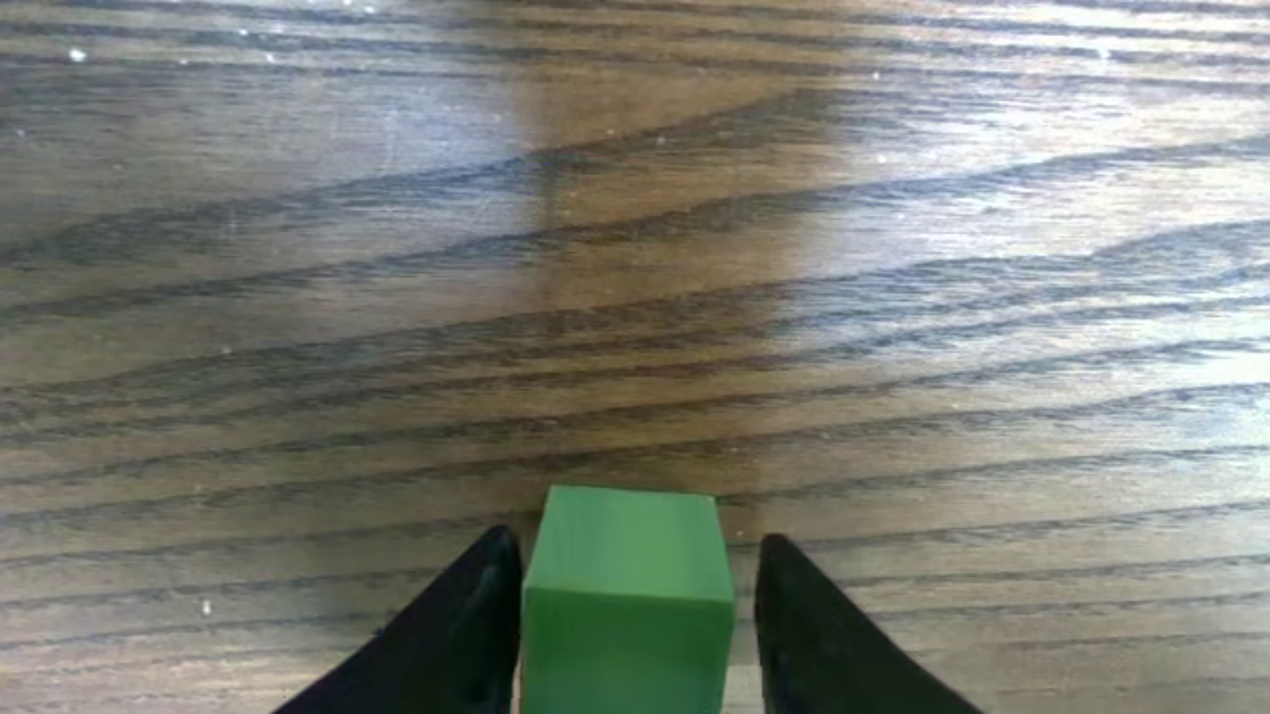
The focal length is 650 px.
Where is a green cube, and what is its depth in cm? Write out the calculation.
Location: (628, 584)
Opposite edges: (524, 599), (733, 599)
Size in the image = 733 − 524 = 209 px
Physical size ≈ 2.5 cm
Distance from the camera = focal length × physical size ÷ size in the image = 650 × 2.5 ÷ 209 = 7.8 cm
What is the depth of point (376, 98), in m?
0.088
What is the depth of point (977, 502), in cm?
10.4
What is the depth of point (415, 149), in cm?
9.0
